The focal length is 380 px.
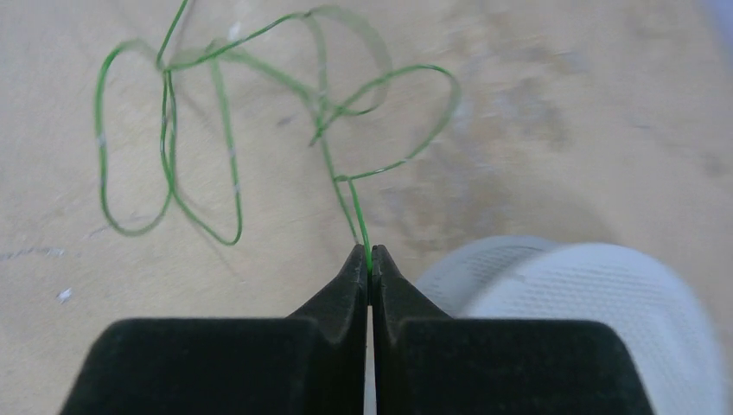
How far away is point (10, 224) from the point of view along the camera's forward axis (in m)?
0.17

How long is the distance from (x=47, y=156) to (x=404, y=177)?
0.18 meters

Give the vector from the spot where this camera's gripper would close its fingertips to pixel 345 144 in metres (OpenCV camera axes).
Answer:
(-0.015, -0.055, 0.069)

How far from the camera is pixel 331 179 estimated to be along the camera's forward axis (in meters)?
0.22

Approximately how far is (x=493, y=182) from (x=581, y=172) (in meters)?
0.07

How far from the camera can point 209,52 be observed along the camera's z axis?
0.645ft

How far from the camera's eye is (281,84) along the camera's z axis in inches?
8.17

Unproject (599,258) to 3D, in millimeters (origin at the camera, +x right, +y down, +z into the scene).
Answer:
(115, 23, 190)

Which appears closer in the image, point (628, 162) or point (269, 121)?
point (269, 121)

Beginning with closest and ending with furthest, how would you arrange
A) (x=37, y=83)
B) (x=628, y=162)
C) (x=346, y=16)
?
(x=37, y=83) → (x=346, y=16) → (x=628, y=162)

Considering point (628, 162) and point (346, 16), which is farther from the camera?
point (628, 162)

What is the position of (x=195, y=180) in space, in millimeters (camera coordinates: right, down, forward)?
(-93, -17, 196)

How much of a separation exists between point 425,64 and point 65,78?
191 mm

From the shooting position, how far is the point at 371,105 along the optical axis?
223mm

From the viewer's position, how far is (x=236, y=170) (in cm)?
20.2

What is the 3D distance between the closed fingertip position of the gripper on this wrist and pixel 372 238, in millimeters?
75

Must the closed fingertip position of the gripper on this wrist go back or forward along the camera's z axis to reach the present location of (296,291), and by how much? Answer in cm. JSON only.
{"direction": "forward", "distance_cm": 6.2}

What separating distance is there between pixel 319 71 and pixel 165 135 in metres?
0.09

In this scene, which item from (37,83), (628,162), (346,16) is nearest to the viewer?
(37,83)

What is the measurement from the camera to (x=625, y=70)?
28.1cm

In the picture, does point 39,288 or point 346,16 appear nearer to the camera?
point 39,288

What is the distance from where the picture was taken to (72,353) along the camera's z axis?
7.11 inches

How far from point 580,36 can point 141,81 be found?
0.934 ft

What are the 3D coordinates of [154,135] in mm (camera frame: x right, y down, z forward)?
(-112, -40, 190)

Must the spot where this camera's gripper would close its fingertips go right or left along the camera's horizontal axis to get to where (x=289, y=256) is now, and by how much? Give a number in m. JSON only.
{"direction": "left", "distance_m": 0.046}

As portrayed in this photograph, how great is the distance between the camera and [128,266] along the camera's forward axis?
0.19m

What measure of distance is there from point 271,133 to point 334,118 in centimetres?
3.7
